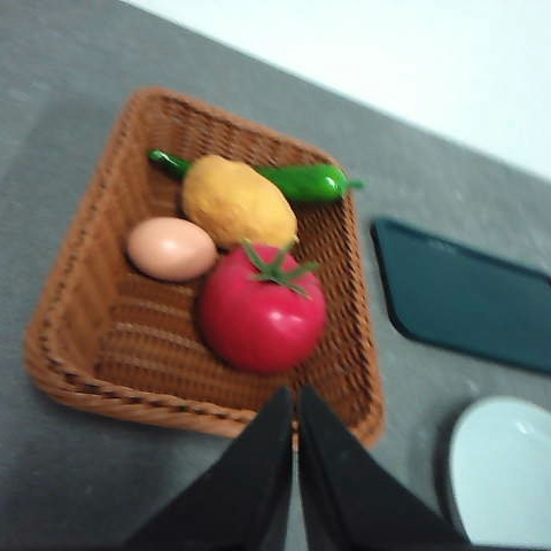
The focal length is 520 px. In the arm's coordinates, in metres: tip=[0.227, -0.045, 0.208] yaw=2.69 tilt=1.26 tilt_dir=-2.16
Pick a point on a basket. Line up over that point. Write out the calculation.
Basket: pixel (79, 346)
Going straight down, the gripper lands: below the image
Gap right in the image ≈ -0.065 m
Gap up in the image ≈ 0.120 m
Image right, in the arm's axes = (cos(yaw), sin(yaw)) = (cos(2.69), sin(2.69)) = (-0.900, 0.436)
Image up, in the arm's axes = (-sin(yaw), cos(yaw)) = (-0.436, -0.900)
Move = gap right * image right + gap up * image up = -0.065 * (-0.900, 0.436) + 0.120 * (-0.436, -0.900) = (0.006, -0.136) m
Target = tip + move = (0.227, -0.045) + (0.006, -0.136) = (0.233, -0.181) m
Length of the move = sqrt(0.006^2 + (-0.136)^2) = 0.136 m
Already lined up (within 0.02 m)? 0.136 >= 0.02, so no
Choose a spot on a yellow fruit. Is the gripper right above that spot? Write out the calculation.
Yellow fruit: pixel (239, 203)
Going straight down, the gripper lands: below the image
Gap right in the image ≈ 0.001 m
Gap up in the image ≈ 0.245 m
Image right, in the arm's axes = (cos(yaw), sin(yaw)) = (cos(2.69), sin(2.69)) = (-0.900, 0.436)
Image up, in the arm's axes = (-sin(yaw), cos(yaw)) = (-0.436, -0.900)
Move = gap right * image right + gap up * image up = 0.001 * (-0.900, 0.436) + 0.245 * (-0.436, -0.900) = (-0.108, -0.220) m
Target = tip + move = (0.227, -0.045) + (-0.108, -0.220) = (0.119, -0.265) m
Length of the move = sqrt((-0.108)^2 + (-0.220)^2) = 0.245 m
Lined up (within 0.02 m)? 0.245 >= 0.02, so no
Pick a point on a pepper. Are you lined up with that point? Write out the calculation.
Pepper: pixel (304, 179)
Going straight down, the gripper lands: below the image
Gap right in the image ≈ 0.052 m
Gap up in the image ≈ 0.308 m
Image right, in the arm's axes = (cos(yaw), sin(yaw)) = (cos(2.69), sin(2.69)) = (-0.900, 0.436)
Image up, in the arm's axes = (-sin(yaw), cos(yaw)) = (-0.436, -0.900)
Move = gap right * image right + gap up * image up = 0.052 * (-0.900, 0.436) + 0.308 * (-0.436, -0.900) = (-0.181, -0.255) m
Target = tip + move = (0.227, -0.045) + (-0.181, -0.255) = (0.046, -0.300) m
Length of the move = sqrt((-0.181)^2 + (-0.255)^2) = 0.313 m
Lined up (within 0.02 m)? 0.313 >= 0.02, so no
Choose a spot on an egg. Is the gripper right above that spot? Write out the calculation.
Egg: pixel (171, 247)
Going straight down, the gripper lands: below the image
Gap right in the image ≈ -0.034 m
Gap up in the image ≈ 0.200 m
Image right, in the arm's axes = (cos(yaw), sin(yaw)) = (cos(2.69), sin(2.69)) = (-0.900, 0.436)
Image up, in the arm's axes = (-sin(yaw), cos(yaw)) = (-0.436, -0.900)
Move = gap right * image right + gap up * image up = -0.034 * (-0.900, 0.436) + 0.200 * (-0.436, -0.900) = (-0.057, -0.195) m
Target = tip + move = (0.227, -0.045) + (-0.057, -0.195) = (0.170, -0.240) m
Length of the move = sqrt((-0.057)^2 + (-0.195)^2) = 0.203 m
Lined up (within 0.02 m)? 0.203 >= 0.02, so no
